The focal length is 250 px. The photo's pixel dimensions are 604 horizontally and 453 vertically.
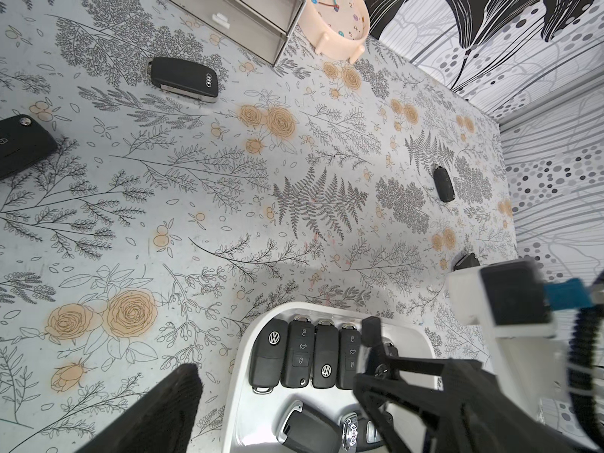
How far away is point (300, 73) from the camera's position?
38.3 cm

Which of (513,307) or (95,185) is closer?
(513,307)

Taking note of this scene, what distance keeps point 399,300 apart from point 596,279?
0.270m

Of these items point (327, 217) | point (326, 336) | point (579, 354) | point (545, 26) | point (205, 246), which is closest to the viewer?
point (579, 354)

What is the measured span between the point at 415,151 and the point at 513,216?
438 millimetres

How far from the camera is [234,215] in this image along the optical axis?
11.73 inches

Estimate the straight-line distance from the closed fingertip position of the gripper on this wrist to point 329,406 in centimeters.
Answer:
25.8

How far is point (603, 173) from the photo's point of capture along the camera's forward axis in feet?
1.748

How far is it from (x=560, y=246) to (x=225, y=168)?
782 mm

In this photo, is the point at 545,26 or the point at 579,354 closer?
the point at 579,354

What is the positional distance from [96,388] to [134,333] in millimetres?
44

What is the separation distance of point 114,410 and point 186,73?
308 millimetres

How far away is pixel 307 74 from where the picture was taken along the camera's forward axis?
389mm

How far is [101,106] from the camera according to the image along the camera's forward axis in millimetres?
261

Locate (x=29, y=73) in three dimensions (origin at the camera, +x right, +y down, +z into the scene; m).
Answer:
(-0.240, -0.127, 0.241)

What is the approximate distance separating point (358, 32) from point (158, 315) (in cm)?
47.5

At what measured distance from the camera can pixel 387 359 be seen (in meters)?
0.214

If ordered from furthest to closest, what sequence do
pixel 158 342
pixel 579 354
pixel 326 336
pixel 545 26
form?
pixel 545 26 > pixel 326 336 > pixel 158 342 > pixel 579 354

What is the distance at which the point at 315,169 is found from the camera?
0.362m

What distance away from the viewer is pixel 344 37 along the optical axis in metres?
0.386

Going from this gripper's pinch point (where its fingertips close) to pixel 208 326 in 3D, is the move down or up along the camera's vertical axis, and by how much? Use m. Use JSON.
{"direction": "down", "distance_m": 0.044}

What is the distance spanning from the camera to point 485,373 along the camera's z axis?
6.59 inches

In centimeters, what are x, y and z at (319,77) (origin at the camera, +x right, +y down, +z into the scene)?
(2.9, -21.7, 39.8)

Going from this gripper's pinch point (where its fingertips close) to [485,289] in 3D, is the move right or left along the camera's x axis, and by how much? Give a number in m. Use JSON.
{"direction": "right", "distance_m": 0.100}

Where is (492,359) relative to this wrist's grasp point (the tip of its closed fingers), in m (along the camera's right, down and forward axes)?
(0.103, 0.021, 0.044)

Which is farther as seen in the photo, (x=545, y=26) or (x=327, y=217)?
(x=545, y=26)

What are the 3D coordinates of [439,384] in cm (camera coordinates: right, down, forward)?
(12.5, 13.4, 22.2)
